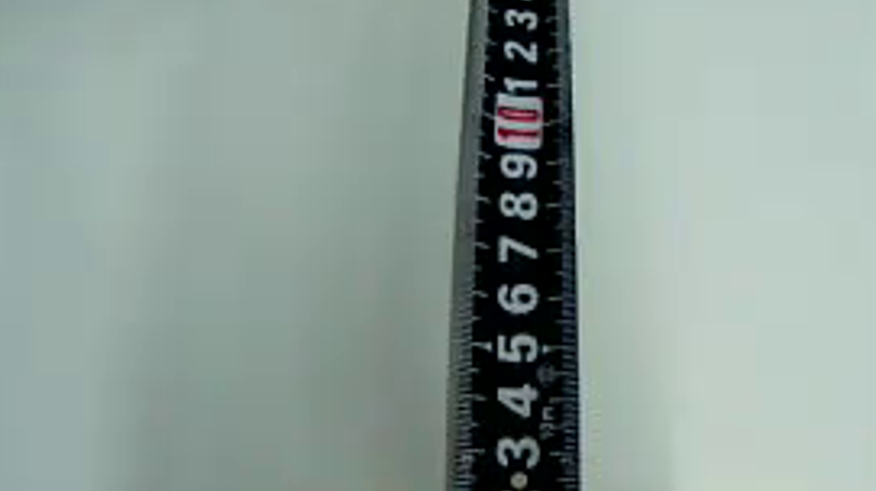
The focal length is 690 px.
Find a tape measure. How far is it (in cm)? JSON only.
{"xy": [515, 479], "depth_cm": 11.8}
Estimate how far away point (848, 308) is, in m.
0.143
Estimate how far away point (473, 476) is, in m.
0.118
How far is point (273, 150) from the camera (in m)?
0.166
